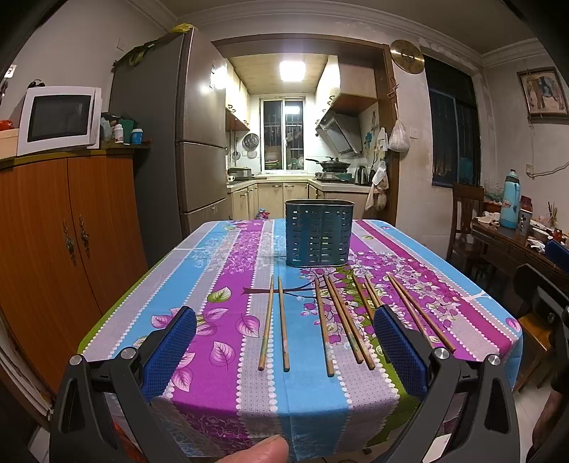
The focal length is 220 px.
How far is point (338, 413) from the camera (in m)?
0.171
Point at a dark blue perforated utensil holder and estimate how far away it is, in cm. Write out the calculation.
Position in the image: (319, 225)
Edges: (286, 233), (350, 233)
Span in the image = 350 − 286 = 64 px
True span ≈ 14.3 cm
Distance from the camera = focal length × true span / span in the image = 220 × 14.3 / 64 = 49.2 cm
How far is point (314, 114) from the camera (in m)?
3.277
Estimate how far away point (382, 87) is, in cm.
139.8
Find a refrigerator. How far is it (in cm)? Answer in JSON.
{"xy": [170, 94], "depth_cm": 79.3}
